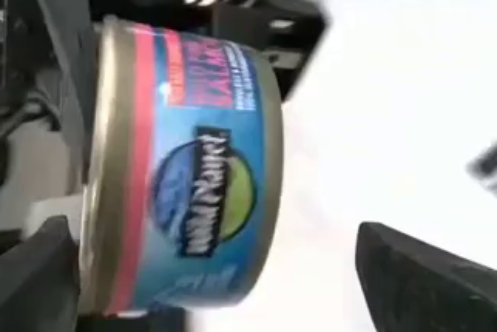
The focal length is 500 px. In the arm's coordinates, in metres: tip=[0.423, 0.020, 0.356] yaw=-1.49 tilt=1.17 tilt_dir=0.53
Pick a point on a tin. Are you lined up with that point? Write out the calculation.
Tin: at (178, 186)
Where the gripper would land, going straight down: (225, 240)
Error right in the image: about 0.001 m
Error up in the image: about 0.008 m
Image right, in the arm's axes = (cos(yaw), sin(yaw)) = (cos(-1.49), sin(-1.49)) = (0.081, -0.997)
Image up, in the arm's axes = (-sin(yaw), cos(yaw)) = (0.997, 0.081)
Move = error right * image right + error up * image up = 0.001 * (0.081, -0.997) + 0.008 * (0.997, 0.081) = (0.008, 0.000) m
Goal = tip + move = (0.423, 0.020) + (0.008, 0.000) = (0.431, 0.020) m
Distance to move = sqrt(0.008^2 + 0.000^2) = 0.008 m
Lined up (within 0.02 m)? 0.008 < 0.02, so yes
